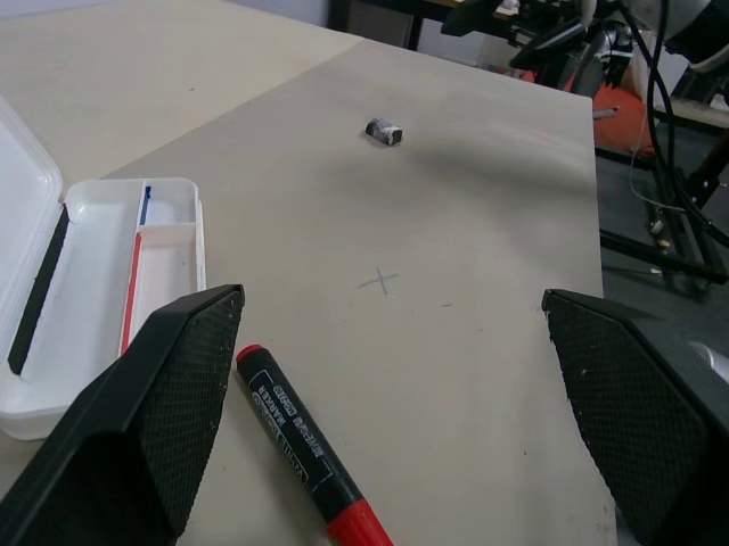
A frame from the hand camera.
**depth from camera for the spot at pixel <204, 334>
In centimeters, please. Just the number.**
8

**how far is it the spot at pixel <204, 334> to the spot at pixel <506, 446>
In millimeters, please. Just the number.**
179

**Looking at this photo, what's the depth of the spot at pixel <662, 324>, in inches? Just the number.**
3

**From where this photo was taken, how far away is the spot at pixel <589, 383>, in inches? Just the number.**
3

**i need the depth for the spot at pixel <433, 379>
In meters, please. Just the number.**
0.23

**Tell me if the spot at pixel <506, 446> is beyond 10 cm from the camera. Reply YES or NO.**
YES

